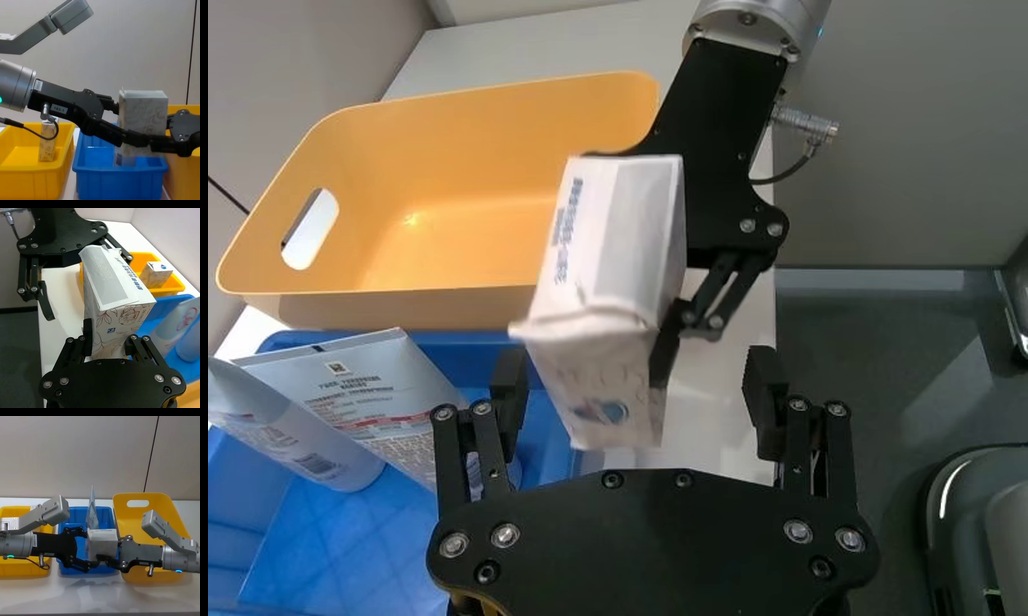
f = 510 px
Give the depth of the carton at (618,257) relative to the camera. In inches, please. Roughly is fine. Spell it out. Five inches
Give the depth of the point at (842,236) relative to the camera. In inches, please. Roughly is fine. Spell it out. Forty-two inches
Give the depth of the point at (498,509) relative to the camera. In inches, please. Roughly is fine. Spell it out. Four inches
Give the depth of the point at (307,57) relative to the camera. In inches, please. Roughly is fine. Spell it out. Twenty-one inches
